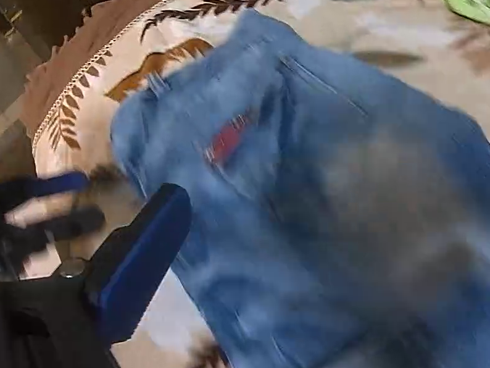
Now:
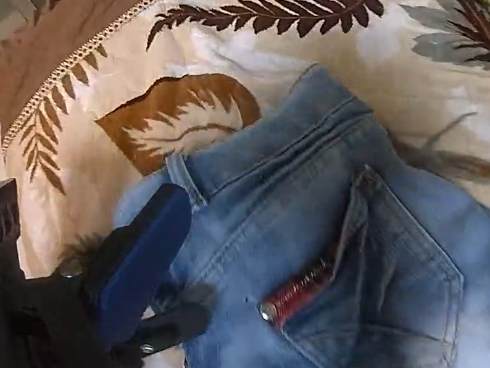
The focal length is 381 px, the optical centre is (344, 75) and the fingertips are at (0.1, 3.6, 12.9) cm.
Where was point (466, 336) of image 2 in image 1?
[375, 157]
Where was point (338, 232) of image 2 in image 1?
[259, 95]
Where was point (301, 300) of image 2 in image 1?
[234, 144]
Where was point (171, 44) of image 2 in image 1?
[156, 34]
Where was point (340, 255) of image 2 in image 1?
[263, 109]
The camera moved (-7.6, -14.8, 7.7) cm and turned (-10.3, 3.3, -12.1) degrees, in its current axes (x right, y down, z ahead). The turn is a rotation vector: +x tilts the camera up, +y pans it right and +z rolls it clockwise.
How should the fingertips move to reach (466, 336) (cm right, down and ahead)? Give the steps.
Same point in image 1: (375, 157)
Lens distortion: too large to triangulate
Estimated depth ~ 18.1 cm
Right of the camera ~ 7.4 cm
Down from the camera ~ 15.7 cm
Offset = (right, down, depth) - fingertips = (7.4, 15.7, 18.1) - (0.1, 3.6, 12.9) = (7.3, 12.1, 5.2) cm
Is that point where the fingertips would close? no
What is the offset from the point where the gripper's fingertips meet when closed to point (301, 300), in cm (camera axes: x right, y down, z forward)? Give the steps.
Same point in image 1: (234, 144)
Lens distortion: too large to triangulate
Estimated depth ~ 18.9 cm
Right of the camera ~ -2.4 cm
Down from the camera ~ 12.8 cm
Offset = (right, down, depth) - fingertips = (-2.4, 12.8, 18.9) - (0.1, 3.6, 12.9) = (-2.5, 9.2, 6.0) cm
Is that point where the fingertips would close? no
